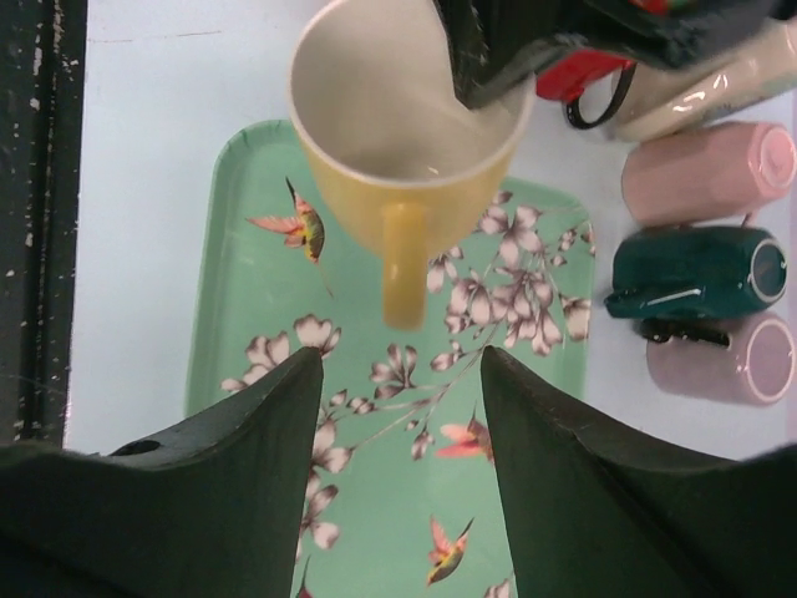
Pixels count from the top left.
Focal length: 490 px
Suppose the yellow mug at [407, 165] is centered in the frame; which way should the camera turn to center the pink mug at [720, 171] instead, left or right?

right

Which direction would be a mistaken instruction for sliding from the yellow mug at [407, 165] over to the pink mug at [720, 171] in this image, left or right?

left

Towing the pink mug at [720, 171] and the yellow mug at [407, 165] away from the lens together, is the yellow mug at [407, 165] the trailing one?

yes

